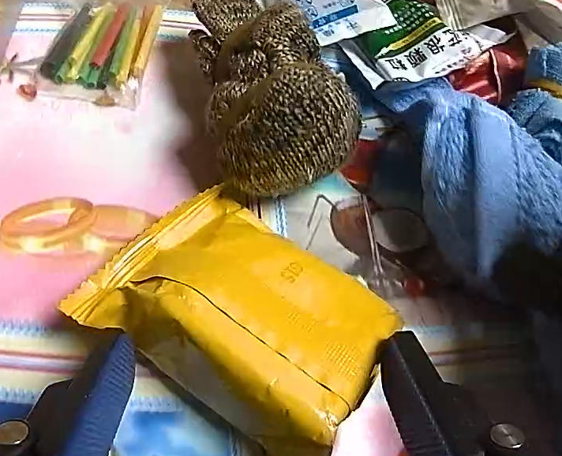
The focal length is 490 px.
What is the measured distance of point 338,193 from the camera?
0.577 feet

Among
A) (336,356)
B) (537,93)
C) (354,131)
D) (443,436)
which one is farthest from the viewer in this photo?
(537,93)

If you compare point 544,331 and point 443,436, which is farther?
point 544,331

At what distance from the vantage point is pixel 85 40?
175 millimetres

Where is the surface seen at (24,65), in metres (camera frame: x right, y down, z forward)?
(-0.102, -0.066, 0.168)

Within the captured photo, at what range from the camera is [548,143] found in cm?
19.0

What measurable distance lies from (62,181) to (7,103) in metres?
0.04

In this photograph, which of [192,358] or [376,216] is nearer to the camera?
[192,358]

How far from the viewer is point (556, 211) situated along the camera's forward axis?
137 mm

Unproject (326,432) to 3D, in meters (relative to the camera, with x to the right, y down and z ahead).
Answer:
(0.010, 0.044, 0.097)

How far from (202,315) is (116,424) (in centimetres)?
3.2

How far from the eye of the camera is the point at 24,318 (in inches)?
4.86

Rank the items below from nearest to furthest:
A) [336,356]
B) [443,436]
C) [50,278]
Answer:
[443,436] < [336,356] < [50,278]

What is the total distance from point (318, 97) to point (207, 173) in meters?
0.05

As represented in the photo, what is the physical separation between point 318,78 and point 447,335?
96 mm

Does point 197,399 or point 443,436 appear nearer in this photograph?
point 443,436

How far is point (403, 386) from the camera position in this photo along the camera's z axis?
99mm

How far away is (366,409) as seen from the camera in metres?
0.14

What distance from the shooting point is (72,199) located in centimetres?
14.6

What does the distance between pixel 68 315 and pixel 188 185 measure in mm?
63

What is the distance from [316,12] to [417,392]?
173mm

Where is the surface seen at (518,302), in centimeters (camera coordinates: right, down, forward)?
(7.5, 2.4, 14.0)

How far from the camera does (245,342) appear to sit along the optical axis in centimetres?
10.6
